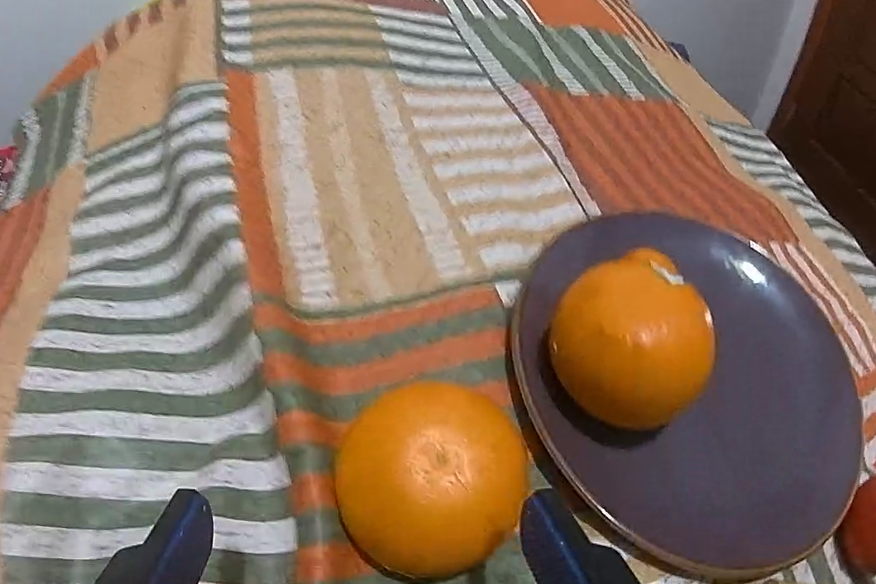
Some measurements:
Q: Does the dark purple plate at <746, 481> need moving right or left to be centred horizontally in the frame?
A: left
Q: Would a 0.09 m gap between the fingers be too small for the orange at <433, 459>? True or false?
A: false
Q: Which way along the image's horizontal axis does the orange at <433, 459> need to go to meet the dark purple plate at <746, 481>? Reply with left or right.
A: right
